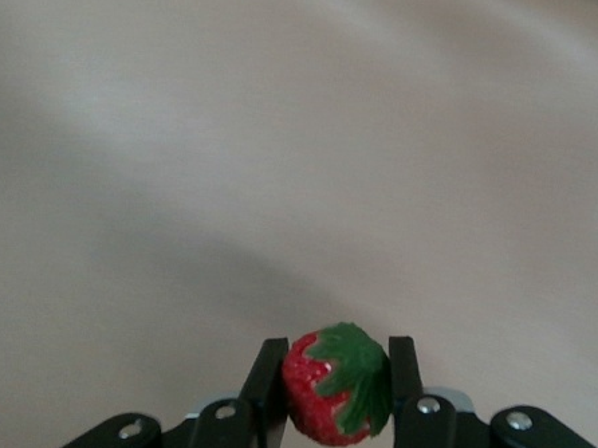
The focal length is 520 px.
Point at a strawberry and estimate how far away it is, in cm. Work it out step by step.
Position in the image: (335, 370)
Endpoints: (327, 327), (350, 443)
Size in pixels = √((350 − 327)² + (443 − 327)²) = 118 px
Actual size ≈ 3.1 cm
Depth = focal length × actual size / size in pixels = 520 × 3.1 / 118 = 13.7 cm
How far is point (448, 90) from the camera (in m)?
0.30
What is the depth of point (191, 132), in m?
0.31
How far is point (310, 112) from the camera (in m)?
0.31
